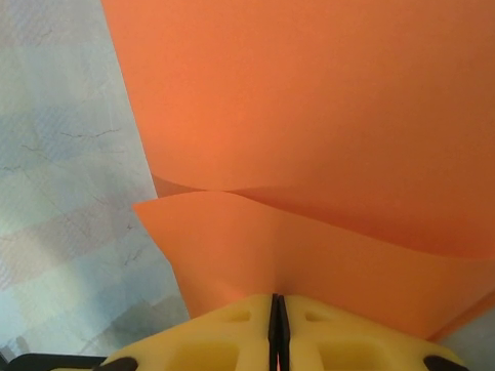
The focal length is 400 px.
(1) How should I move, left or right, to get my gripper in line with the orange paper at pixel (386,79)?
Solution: Pretty sure it's right.
